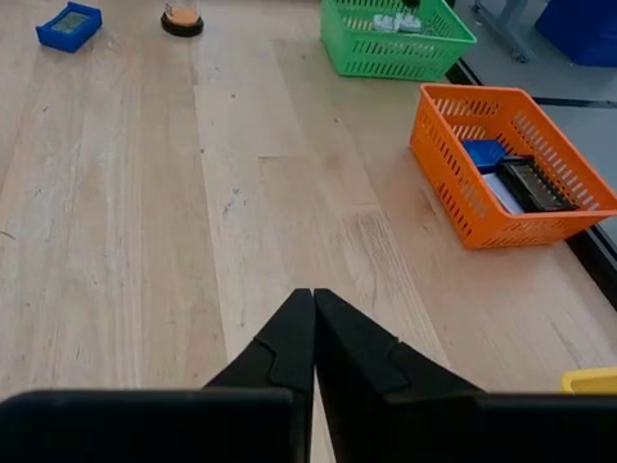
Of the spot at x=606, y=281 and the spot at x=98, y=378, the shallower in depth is the spot at x=98, y=378.
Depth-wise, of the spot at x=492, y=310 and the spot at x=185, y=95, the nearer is the spot at x=492, y=310.
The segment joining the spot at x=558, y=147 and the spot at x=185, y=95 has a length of 32.8 cm.
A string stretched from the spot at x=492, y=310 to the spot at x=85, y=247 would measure 28.5 cm.
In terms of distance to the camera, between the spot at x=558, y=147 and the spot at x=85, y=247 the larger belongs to the spot at x=558, y=147.
